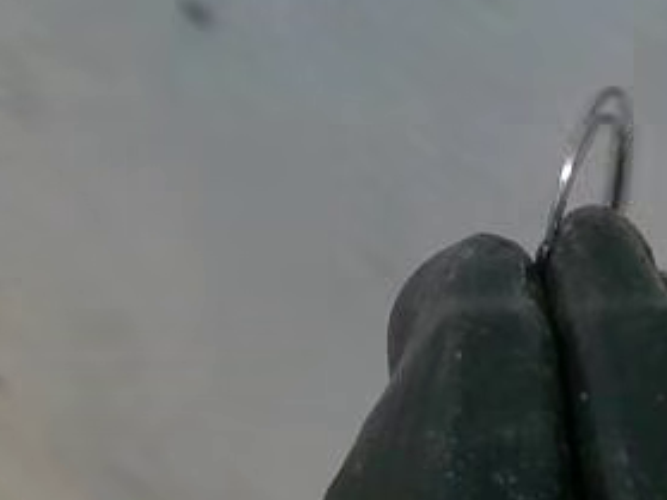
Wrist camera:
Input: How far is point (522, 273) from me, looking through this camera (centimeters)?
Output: 8.5
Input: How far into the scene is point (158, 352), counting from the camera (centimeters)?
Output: 33.1
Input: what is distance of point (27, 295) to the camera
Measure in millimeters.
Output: 365
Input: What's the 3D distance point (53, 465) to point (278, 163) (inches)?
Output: 9.1
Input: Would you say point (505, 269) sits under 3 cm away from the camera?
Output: No
